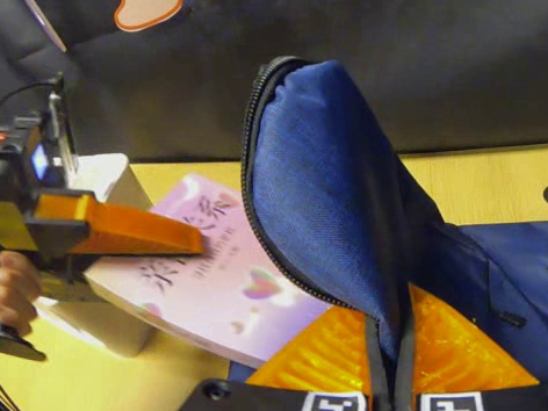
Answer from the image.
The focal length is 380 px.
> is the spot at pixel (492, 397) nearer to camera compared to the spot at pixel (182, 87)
Yes.
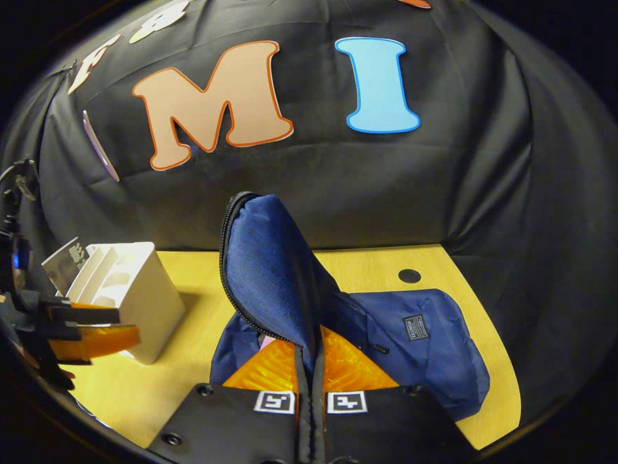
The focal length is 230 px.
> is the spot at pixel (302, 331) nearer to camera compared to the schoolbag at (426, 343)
Yes.
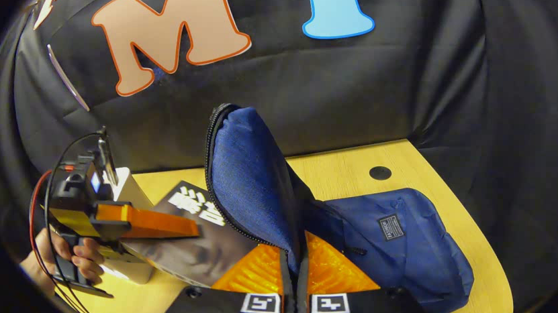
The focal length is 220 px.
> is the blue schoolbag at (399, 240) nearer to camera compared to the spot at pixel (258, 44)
Yes.
